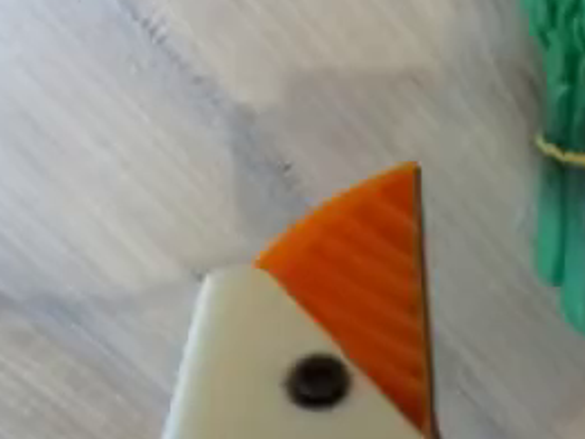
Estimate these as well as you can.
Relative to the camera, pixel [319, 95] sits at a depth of 20 cm.
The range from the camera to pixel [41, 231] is 23 cm.
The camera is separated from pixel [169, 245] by 23 cm.
